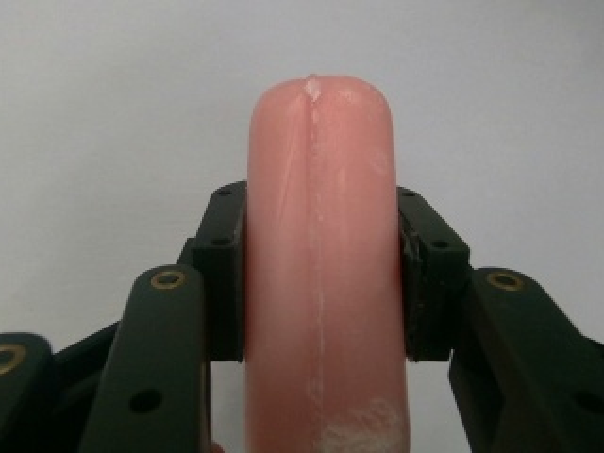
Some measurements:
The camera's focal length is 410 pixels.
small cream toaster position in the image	not in view
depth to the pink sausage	7 cm
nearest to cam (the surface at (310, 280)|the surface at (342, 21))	the surface at (310, 280)
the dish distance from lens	dish not visible
